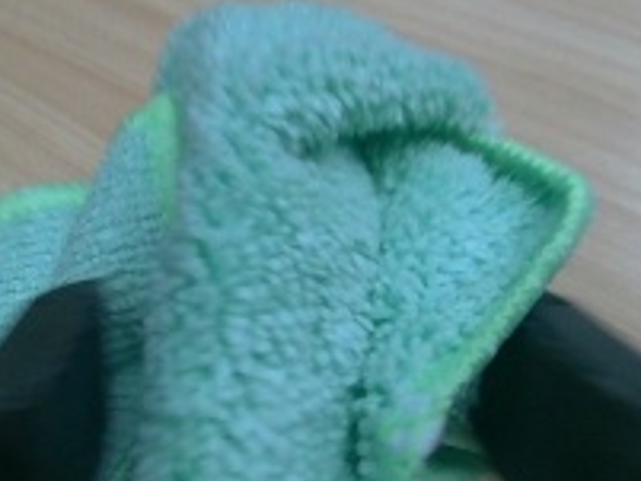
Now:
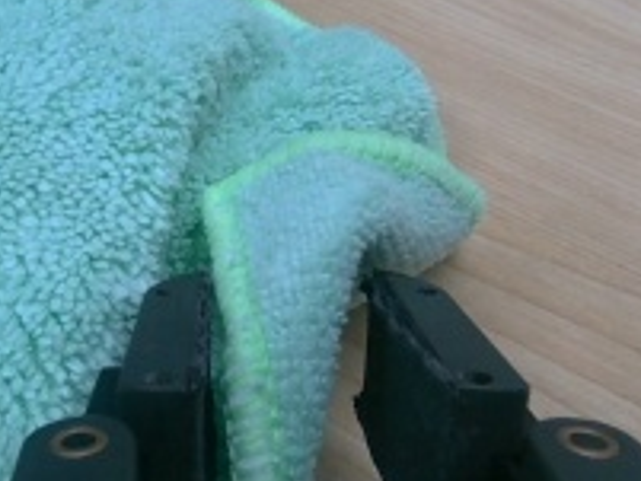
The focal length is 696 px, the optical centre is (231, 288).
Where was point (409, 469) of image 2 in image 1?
on the gripper
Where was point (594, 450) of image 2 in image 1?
on the gripper
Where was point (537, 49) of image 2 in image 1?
out of view
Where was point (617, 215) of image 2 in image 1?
out of view
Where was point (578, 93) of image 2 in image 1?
out of view
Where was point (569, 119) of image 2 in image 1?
out of view
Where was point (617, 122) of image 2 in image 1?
out of view
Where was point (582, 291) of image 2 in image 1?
out of view
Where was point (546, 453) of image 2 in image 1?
on the gripper
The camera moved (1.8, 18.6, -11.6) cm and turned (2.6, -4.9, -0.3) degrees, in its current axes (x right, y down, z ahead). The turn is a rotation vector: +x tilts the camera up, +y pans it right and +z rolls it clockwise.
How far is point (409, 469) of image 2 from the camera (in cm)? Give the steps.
In image 1: it moves with the camera, so can't triangulate
Depth ≈ 8.4 cm
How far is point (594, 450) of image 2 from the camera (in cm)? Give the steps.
In image 1: it moves with the camera, so can't triangulate
Depth ≈ 6.8 cm
